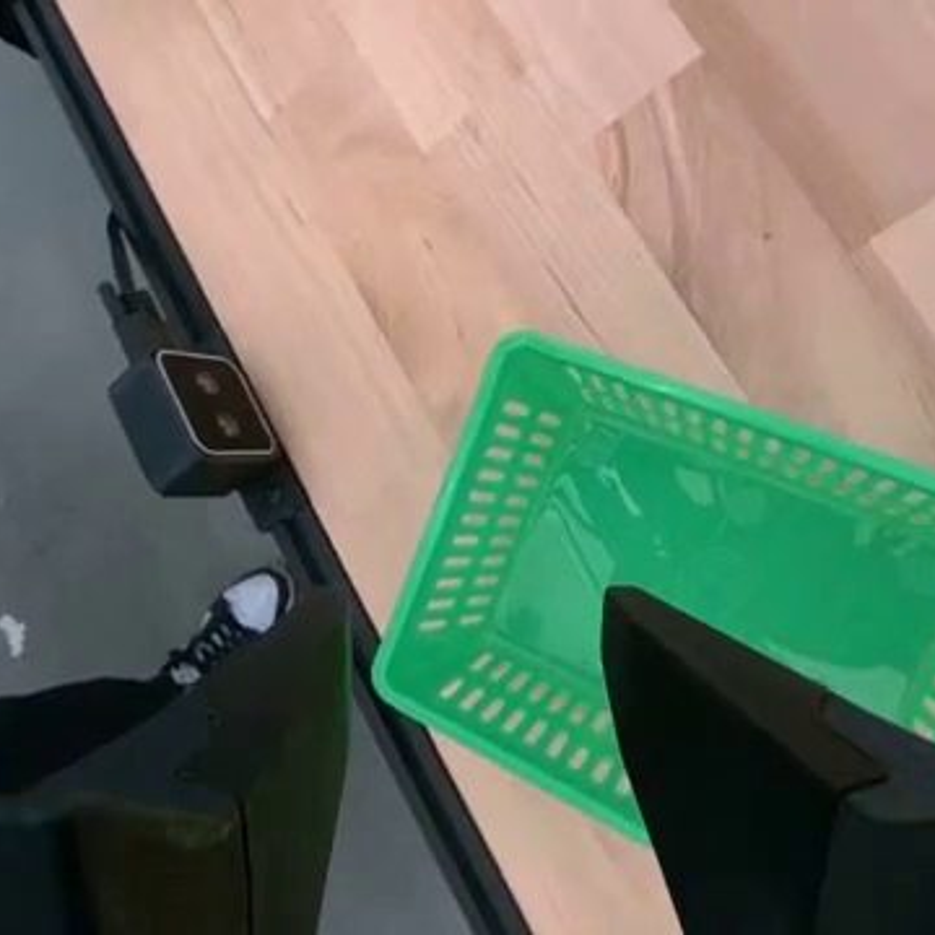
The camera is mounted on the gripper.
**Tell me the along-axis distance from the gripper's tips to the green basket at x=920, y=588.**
approximately 11.8cm

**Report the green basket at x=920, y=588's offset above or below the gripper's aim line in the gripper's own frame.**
6.0cm down

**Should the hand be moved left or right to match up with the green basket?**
right

